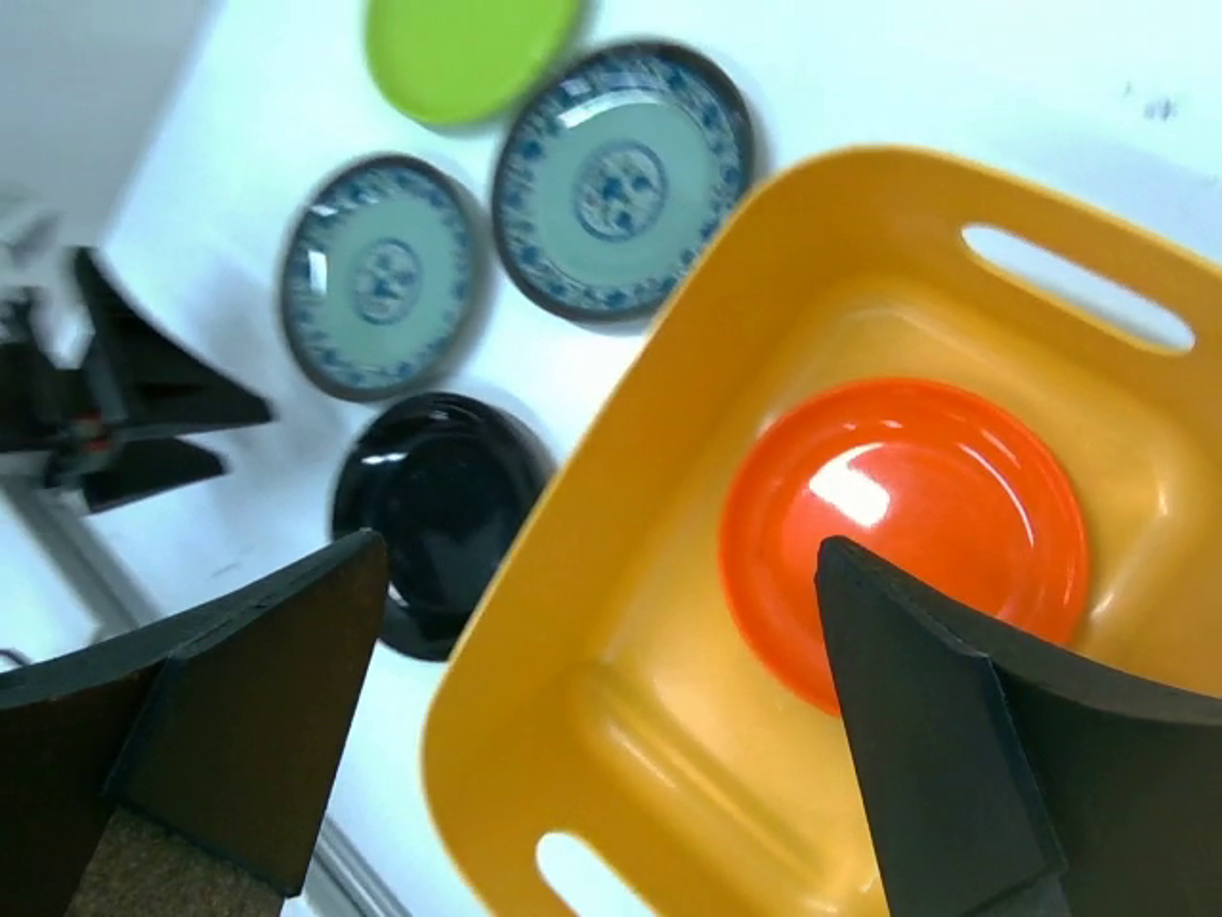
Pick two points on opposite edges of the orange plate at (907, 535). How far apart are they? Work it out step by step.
Real size: about 15.0 cm
Opposite edges: (722, 586), (1067, 479)
Size in the image = sqrt((1067 - 722)^2 + (586 - 479)^2) = 361 px
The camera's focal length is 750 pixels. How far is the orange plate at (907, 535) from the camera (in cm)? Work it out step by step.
Depth = focal length * real size / size in the image = 750 * 15.0 / 361 = 31.2 cm
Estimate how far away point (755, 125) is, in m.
0.376
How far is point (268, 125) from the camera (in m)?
0.511
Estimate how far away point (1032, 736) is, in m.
0.069
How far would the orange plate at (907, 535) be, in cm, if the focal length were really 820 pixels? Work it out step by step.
Depth = focal length * real size / size in the image = 820 * 15.0 / 361 = 34.1 cm
